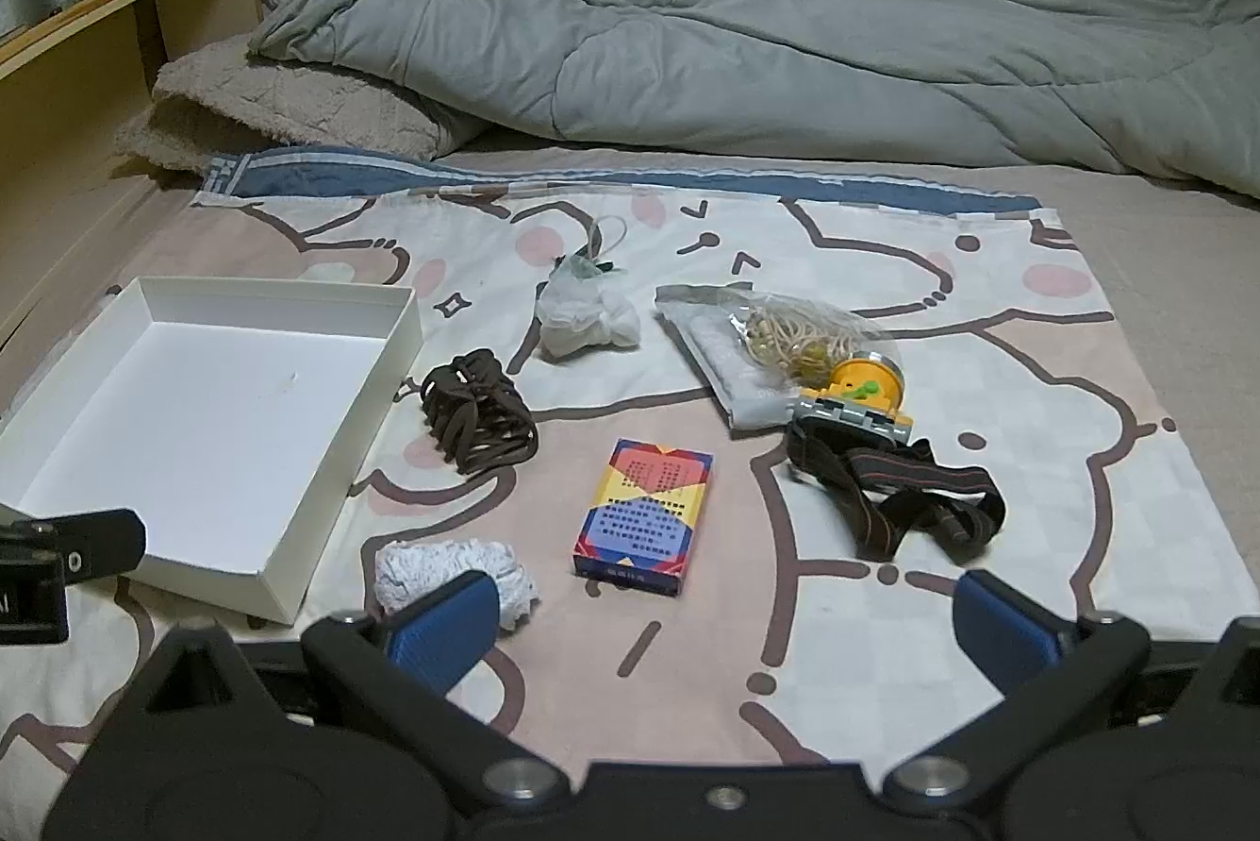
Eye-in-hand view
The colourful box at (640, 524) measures 6.0 centimeters across.
